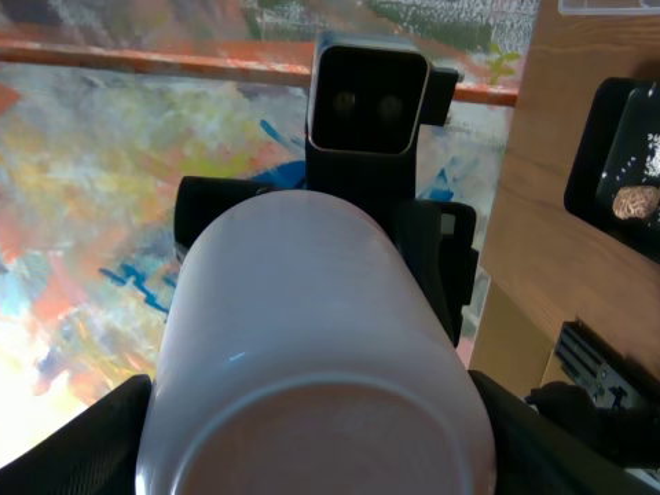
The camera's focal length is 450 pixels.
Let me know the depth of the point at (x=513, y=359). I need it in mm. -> 923 millimeters
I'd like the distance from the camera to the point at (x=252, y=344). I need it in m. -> 0.07 meters
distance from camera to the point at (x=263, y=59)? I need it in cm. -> 86 centimeters
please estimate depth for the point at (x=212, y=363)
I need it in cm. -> 7 centimeters
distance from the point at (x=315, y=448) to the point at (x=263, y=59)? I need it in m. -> 0.90 meters
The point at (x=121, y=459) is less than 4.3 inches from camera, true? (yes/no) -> Yes
